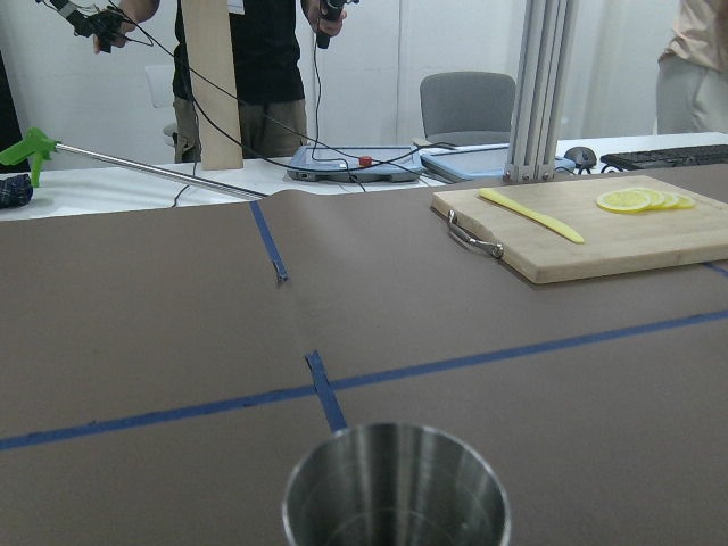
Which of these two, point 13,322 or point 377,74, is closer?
point 13,322

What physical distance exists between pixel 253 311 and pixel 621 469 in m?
0.279

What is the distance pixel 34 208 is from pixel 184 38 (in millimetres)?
464

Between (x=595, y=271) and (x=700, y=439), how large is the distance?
0.679ft

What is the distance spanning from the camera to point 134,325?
40.2 centimetres

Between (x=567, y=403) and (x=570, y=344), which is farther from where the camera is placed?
(x=570, y=344)

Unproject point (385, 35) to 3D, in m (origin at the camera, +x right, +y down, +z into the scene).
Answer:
(0.097, -1.141, 2.511)

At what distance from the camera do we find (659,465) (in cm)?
27.8

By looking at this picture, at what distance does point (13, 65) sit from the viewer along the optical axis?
212.0 centimetres

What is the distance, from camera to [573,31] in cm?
68.9

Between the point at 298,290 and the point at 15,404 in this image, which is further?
the point at 298,290

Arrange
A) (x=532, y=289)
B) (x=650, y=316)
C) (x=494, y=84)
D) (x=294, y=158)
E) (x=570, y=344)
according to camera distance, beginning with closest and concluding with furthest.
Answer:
(x=570, y=344)
(x=650, y=316)
(x=532, y=289)
(x=294, y=158)
(x=494, y=84)

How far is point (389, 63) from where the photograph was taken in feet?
8.435

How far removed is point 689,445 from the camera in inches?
11.48

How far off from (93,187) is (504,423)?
105.7 cm

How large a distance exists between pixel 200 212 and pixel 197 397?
36.8 centimetres

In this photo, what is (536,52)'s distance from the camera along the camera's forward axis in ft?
2.248

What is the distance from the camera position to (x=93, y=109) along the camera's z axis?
2.274 metres

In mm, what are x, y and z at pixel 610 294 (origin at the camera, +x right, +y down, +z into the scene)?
(212, 16, 456)

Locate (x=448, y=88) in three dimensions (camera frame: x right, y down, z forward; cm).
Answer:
(35.8, -80.0, 225.1)

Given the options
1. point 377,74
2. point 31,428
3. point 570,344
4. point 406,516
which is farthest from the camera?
point 377,74

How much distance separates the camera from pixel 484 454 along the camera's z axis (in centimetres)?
28.5

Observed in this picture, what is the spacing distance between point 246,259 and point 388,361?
0.215m
